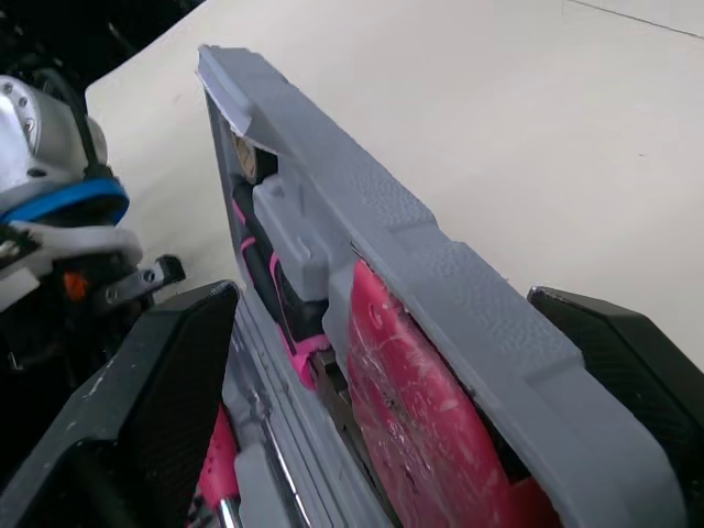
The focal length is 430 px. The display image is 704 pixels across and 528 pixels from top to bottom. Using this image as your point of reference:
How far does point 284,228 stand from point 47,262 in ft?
0.44

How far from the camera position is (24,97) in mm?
196

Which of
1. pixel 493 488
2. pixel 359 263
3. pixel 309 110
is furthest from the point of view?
pixel 309 110

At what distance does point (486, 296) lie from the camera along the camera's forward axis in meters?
0.07

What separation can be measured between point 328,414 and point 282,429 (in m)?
0.02

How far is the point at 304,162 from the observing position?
86mm

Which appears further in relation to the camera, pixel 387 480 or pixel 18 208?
pixel 18 208

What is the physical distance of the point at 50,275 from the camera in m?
0.18

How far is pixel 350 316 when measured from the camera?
8.8cm

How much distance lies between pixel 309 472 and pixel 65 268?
0.451ft

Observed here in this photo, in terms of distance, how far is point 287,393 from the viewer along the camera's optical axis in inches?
7.64

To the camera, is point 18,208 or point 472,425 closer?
point 472,425

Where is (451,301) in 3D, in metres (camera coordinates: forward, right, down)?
(0.065, 0.015, 0.005)

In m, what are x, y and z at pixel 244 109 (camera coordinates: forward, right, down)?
(0.094, -0.024, -0.034)

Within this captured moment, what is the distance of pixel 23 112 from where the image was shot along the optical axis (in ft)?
0.64

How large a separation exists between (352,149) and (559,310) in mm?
53

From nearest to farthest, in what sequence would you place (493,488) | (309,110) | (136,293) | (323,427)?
(493,488)
(309,110)
(323,427)
(136,293)

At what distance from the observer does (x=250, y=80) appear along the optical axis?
4.14 inches

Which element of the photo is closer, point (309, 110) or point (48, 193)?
point (309, 110)

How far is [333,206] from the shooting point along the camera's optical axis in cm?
7.8

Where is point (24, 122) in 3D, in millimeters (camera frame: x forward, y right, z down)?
(193, -149, -66)

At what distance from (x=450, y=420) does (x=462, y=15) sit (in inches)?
14.23

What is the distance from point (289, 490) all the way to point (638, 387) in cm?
15.0
